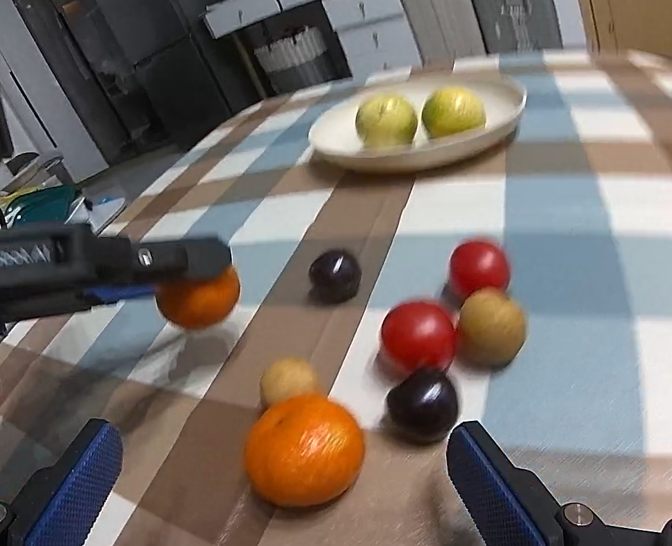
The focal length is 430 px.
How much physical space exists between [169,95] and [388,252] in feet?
8.256

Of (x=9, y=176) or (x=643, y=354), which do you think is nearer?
(x=643, y=354)

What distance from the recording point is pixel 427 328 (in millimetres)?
160

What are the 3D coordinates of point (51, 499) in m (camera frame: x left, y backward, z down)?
(0.058, -0.064, 0.046)

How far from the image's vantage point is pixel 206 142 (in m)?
0.614

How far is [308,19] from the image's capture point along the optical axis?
6.238ft

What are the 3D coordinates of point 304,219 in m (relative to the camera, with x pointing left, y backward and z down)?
(0.022, -0.310, -0.039)

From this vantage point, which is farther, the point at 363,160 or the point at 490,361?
the point at 363,160

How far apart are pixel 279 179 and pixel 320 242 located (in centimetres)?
13.6

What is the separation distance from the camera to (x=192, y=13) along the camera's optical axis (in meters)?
1.937

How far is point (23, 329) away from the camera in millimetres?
337

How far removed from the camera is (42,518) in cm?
5.9

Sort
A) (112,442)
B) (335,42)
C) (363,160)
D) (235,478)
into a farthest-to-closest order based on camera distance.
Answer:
(335,42) → (363,160) → (235,478) → (112,442)

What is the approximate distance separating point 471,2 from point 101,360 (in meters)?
1.919

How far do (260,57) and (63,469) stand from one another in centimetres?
230.1

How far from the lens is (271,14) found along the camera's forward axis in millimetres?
1805

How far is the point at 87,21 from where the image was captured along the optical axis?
2.109 meters

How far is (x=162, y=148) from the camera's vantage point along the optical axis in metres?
2.758

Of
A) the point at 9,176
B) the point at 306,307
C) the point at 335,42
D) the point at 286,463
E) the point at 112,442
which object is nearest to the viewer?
the point at 112,442

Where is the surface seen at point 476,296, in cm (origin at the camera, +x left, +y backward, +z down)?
(-5.6, -16.5, 0.9)

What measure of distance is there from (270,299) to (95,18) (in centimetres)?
291.3

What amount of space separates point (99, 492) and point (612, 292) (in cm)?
21.5

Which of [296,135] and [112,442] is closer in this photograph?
[112,442]
